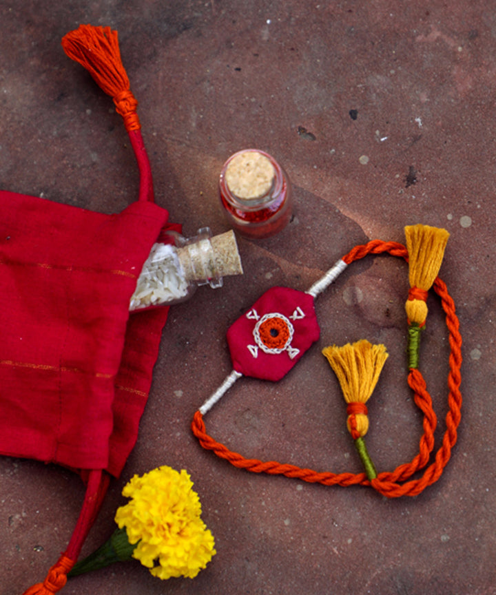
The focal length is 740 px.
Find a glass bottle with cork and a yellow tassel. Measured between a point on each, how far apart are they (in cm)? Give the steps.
Glass bottle with cork: at (255, 193), depth ≈ 22.6 cm
Yellow tassel: at (423, 266), depth ≈ 24.0 cm
Difference in the image plane ≈ 5.9 cm
Depth difference = 24.0 - 22.6 = 1.4 cm
Total distance = √(difference in the image plane² + depth difference²) = √(5.9² + 1.4²) = 6.1 cm
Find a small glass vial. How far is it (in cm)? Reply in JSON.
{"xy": [184, 268], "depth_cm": 23.3}
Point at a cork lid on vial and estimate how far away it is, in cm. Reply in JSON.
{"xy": [249, 175], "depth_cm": 22.8}
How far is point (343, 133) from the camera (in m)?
0.26
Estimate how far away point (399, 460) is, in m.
0.24
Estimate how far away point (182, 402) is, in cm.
24.8
